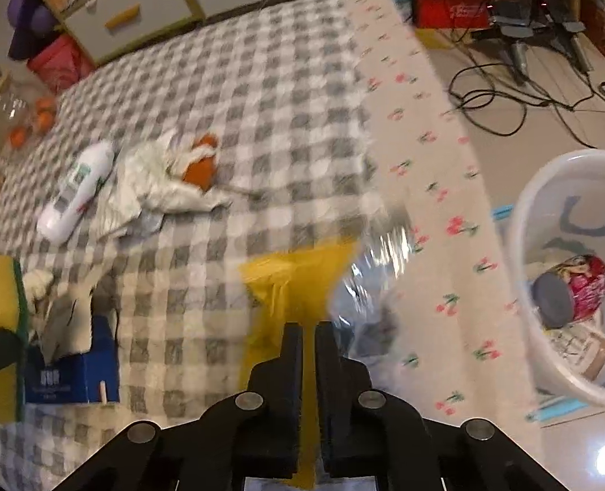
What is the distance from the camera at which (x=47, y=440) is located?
18.9 centimetres

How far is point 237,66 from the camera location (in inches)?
12.80

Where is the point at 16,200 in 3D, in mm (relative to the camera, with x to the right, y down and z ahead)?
(-395, -62, 358)

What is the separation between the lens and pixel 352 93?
260mm

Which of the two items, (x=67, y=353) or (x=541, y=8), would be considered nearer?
(x=67, y=353)

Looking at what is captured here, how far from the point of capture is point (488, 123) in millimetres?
581

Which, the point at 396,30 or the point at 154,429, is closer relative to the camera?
the point at 154,429

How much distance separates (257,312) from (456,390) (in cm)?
11.7

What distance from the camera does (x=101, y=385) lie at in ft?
0.615

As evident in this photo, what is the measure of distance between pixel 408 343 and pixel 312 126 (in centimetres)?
17.0

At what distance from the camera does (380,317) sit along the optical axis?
6.97 inches

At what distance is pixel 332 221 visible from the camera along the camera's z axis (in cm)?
21.1

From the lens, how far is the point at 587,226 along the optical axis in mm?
250

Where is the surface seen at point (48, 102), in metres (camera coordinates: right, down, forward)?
(-0.406, -0.227, 0.414)

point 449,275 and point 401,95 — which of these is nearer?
point 449,275

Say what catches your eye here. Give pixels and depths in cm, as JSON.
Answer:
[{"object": "blue box", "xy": [75, 372], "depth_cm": 18.5}]

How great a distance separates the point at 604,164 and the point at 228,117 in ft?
1.034
